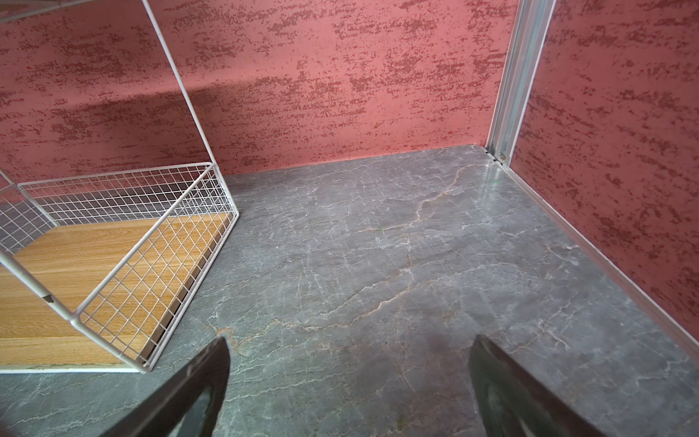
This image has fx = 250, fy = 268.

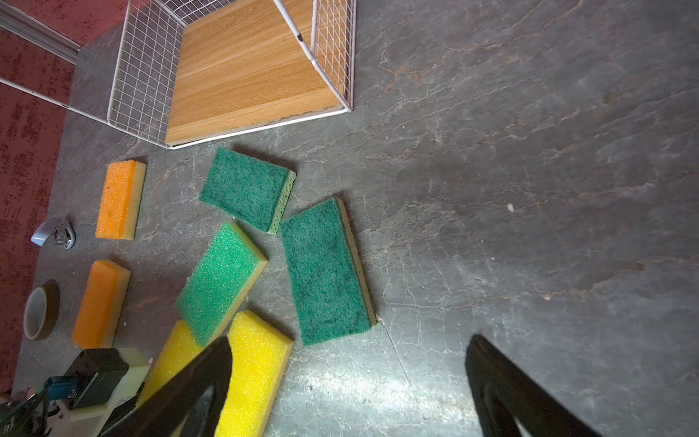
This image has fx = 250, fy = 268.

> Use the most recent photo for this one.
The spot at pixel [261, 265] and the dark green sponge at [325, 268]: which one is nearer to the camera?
The dark green sponge at [325, 268].
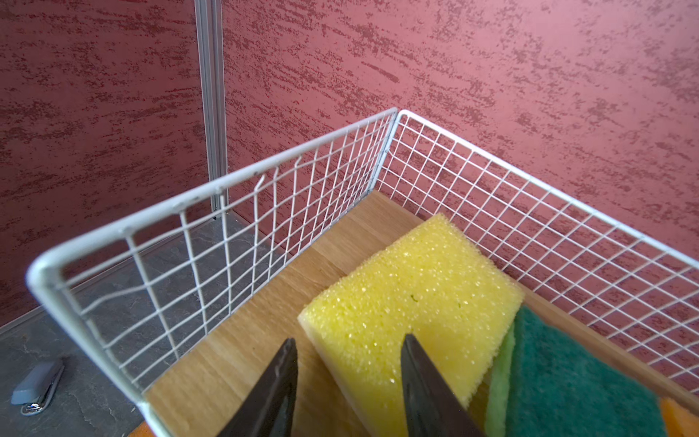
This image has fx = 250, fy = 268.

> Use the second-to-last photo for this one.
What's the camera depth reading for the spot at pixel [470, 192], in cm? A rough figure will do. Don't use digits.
Twenty-one centimetres.
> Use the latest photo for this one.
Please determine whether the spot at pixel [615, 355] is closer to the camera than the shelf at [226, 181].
No.
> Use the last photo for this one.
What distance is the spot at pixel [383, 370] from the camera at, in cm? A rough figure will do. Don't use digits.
Ten centimetres.
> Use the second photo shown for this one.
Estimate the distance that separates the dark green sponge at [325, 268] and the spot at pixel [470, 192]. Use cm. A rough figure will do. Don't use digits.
Fourteen centimetres.
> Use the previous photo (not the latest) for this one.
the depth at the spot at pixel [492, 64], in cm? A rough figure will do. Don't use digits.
Twenty-two centimetres.
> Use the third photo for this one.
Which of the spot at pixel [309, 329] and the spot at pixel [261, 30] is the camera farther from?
The spot at pixel [261, 30].
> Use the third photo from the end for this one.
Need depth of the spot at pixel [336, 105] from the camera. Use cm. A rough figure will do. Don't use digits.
Forty-two centimetres.
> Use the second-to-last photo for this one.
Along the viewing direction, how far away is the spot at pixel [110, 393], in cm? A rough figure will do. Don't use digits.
Twenty-two centimetres.
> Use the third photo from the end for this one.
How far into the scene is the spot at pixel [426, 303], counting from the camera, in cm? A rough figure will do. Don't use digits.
Twenty-two centimetres.
